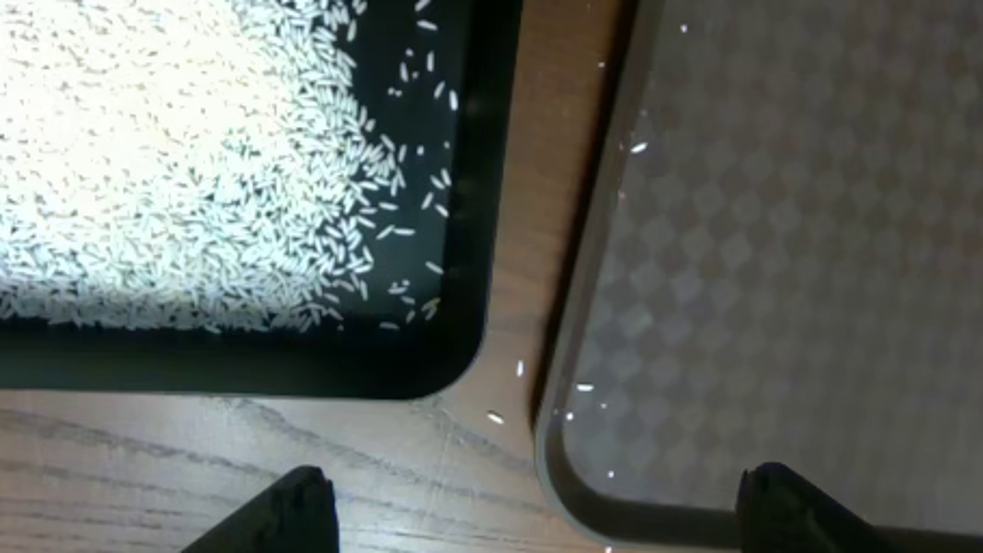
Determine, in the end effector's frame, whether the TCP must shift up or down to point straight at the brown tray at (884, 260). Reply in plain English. It's down.
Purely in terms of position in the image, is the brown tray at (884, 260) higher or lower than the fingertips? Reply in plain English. In the image, the brown tray at (884, 260) appears higher than the fingertips.
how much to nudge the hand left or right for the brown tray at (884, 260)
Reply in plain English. Just about 6.0 inches to the right.
